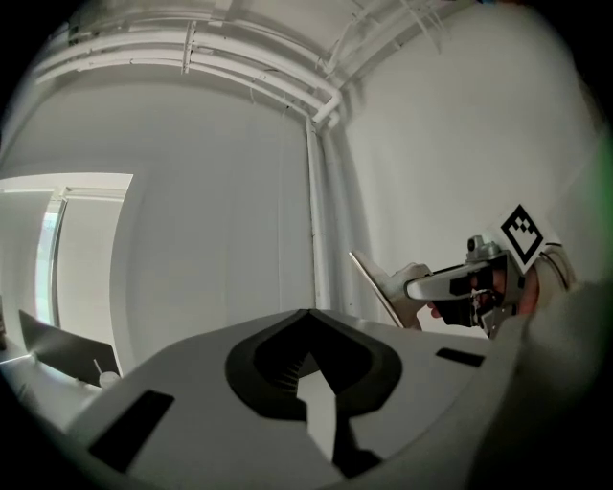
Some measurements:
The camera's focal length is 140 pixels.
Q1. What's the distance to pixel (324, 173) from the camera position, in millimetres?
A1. It's 1117 mm away.

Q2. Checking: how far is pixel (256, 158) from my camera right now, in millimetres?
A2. Depth: 805 mm.

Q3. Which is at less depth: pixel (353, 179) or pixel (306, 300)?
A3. Pixel (306, 300) is nearer.

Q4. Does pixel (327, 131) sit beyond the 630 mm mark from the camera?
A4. yep

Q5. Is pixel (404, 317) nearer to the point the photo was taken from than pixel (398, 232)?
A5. yep

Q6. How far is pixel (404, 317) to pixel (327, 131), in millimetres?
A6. Estimated: 1638 mm.

